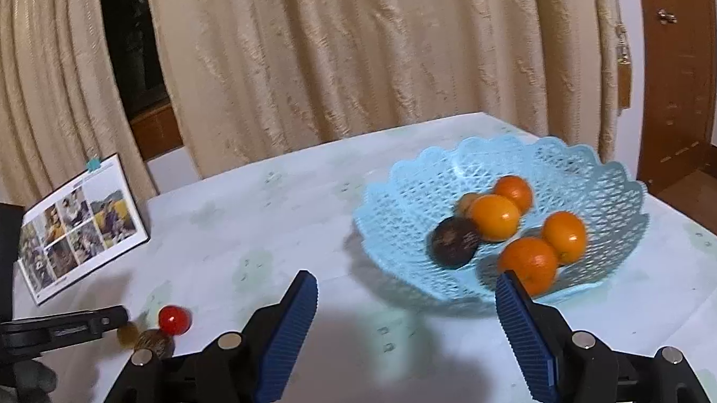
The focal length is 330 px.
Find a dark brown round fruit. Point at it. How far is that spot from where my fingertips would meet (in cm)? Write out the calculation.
Where the fingertips would meet: at (406, 283), depth ≈ 12.9 cm
Dark brown round fruit: at (455, 239), depth ≈ 23.4 cm
Forward = object depth − fingertip depth = 23.4 − 12.9 = 10.5 cm
Right of the fingertips ≈ 3.7 cm
Down from the fingertips ≈ -0.3 cm
Distance = √(forward² + right² + down²) = √(10.5² + 3.7² + (-0.3)²) = 11.1 cm
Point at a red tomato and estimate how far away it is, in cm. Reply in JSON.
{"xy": [175, 321], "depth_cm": 21.0}
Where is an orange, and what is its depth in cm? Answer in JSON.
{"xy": [529, 256], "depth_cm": 19.4}
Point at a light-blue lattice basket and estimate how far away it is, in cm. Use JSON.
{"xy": [399, 211], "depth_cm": 28.0}
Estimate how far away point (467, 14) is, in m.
0.694
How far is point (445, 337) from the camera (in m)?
0.193
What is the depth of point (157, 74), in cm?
75.1
